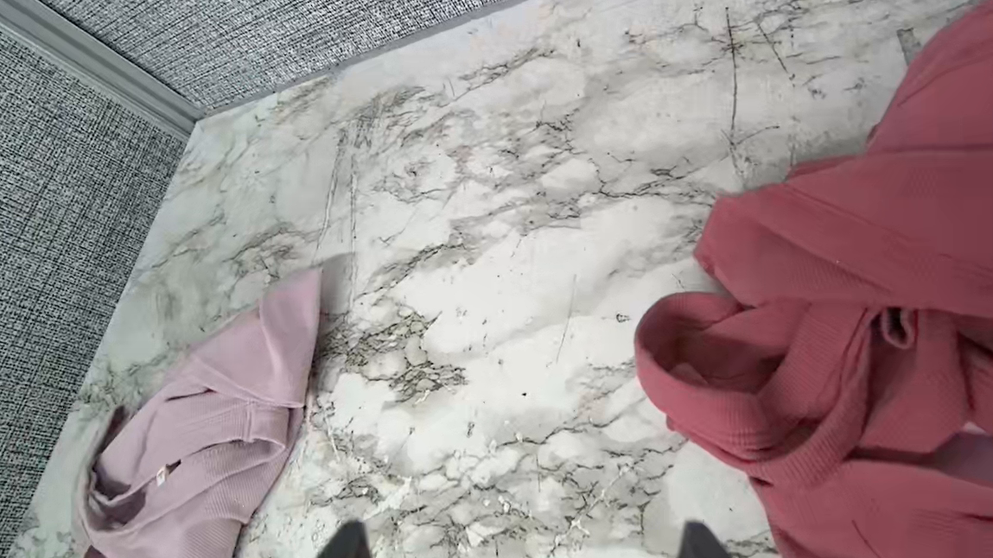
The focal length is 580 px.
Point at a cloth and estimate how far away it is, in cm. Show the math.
Pixel: (183, 467)
Edge pixels: (149, 399), (283, 466)
Apparent size = √((283 - 149)² + (466 - 399)²) = 150 px
Real size ≈ 12.1 cm
Depth = focal length × real size / apparent size = 580 × 12.1 / 150 = 46.8 cm
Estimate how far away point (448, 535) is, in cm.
33.9
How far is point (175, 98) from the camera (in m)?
0.807
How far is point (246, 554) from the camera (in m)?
0.420
